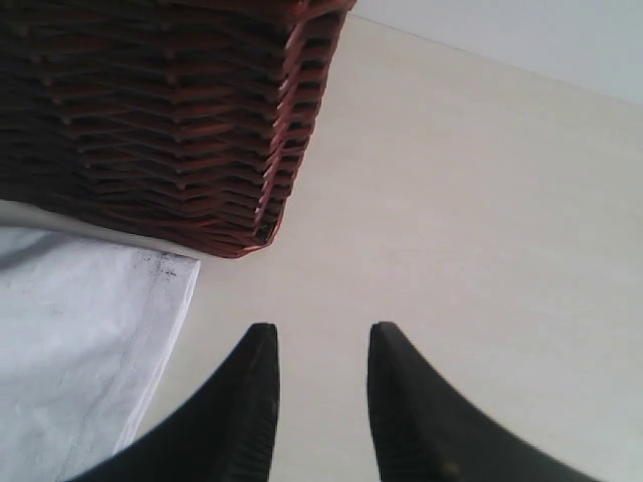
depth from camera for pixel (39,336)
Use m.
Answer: 0.272 metres.
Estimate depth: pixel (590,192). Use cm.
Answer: 39.4 centimetres.
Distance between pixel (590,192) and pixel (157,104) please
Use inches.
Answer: 13.5 inches.
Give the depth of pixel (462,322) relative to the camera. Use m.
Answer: 0.328 metres.
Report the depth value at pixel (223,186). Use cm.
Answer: 24.3 centimetres.
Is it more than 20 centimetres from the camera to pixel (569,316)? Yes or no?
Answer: Yes.
